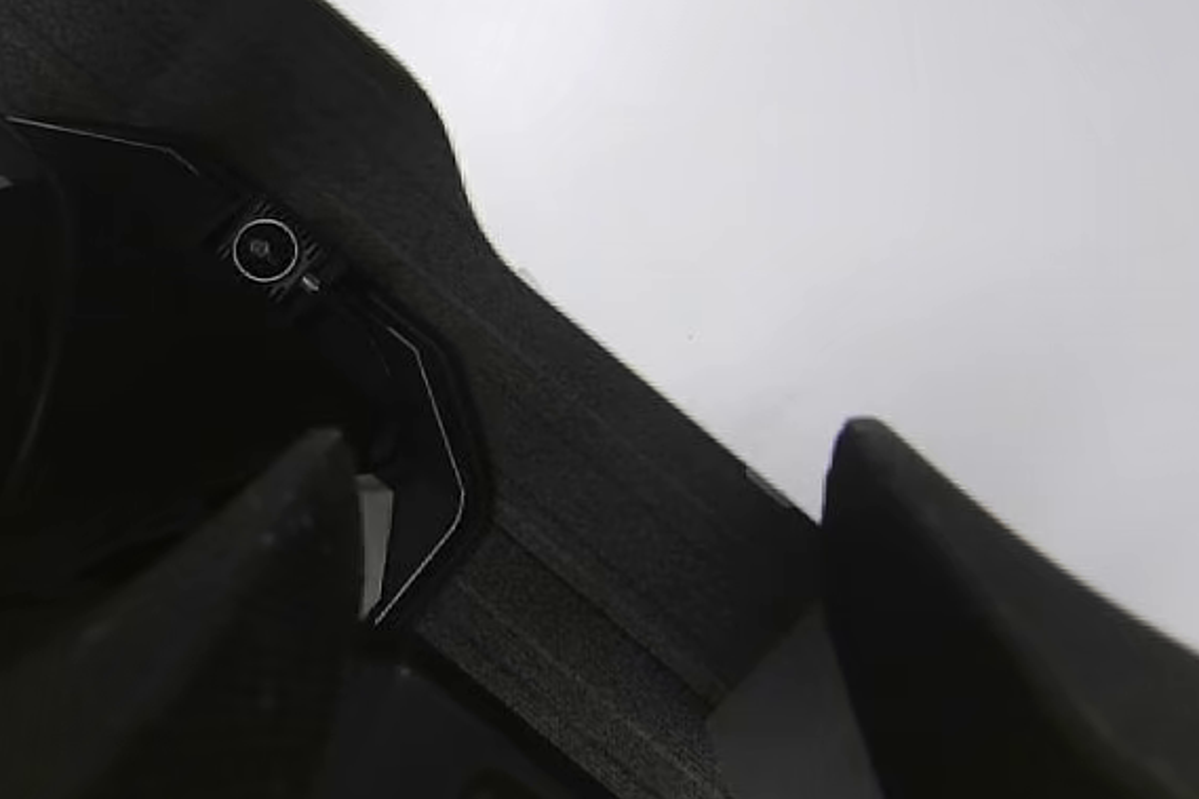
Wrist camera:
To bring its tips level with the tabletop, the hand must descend six inches.
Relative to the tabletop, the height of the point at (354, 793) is one inch.
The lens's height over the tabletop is eleven inches.
